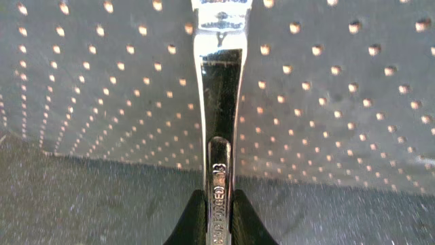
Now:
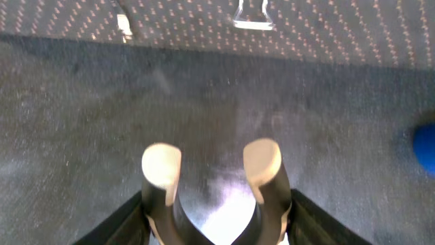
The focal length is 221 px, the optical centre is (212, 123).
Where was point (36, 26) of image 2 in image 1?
[110, 153]
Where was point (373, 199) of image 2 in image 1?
out of view
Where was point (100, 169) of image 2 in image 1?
out of view
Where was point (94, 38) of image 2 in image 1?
[178, 166]
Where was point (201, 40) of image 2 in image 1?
[341, 176]
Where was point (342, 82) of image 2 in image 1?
out of view
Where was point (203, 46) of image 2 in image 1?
[339, 181]
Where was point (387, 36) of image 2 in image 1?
out of view
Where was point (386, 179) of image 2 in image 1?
out of view
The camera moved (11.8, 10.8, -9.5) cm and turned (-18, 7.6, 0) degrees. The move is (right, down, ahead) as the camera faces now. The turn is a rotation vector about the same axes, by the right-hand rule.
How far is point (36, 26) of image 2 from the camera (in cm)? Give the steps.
Match in image 1: (110, 153)
Lens distortion: small
With the camera's turn undone = (110, 153) rotated by (18, -7.6, 0) degrees = (71, 82)
Disparity in y = 82 − 26 = 56 px
Pixels from centre = 82 − 123 = -41 px
Depth = (focal length × move down − pixels from centre × move ahead) ÷ disparity = (221 × 10.8 − (-41) × (-9.5)) ÷ 56 = (2386.8 − 389.5) ÷ 56 = 1997.3 ÷ 56 = 35.7 cm
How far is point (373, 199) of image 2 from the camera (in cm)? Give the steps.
Match in image 1: out of view, so can't triangulate
Depth ≈ 31.9 cm
